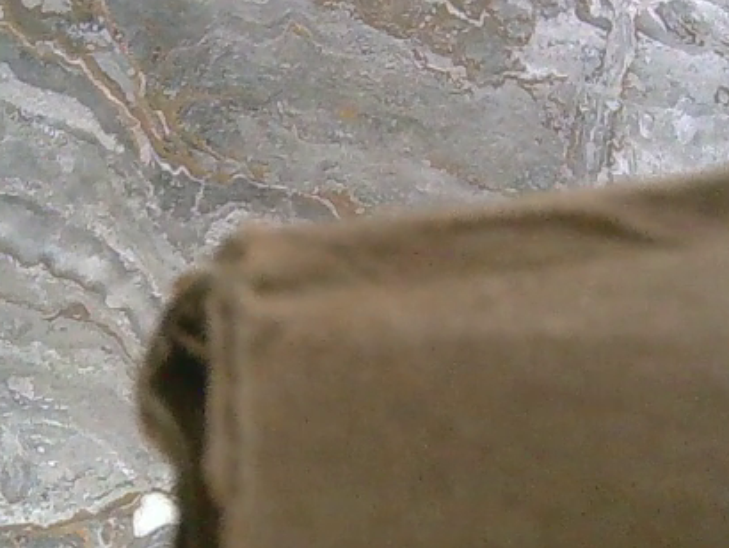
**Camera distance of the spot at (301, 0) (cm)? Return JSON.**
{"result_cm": 29.8}

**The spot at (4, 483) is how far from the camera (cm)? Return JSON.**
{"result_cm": 26.2}

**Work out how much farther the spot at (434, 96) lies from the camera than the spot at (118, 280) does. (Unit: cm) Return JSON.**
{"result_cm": 5.3}

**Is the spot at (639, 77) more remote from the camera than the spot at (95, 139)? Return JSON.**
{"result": true}

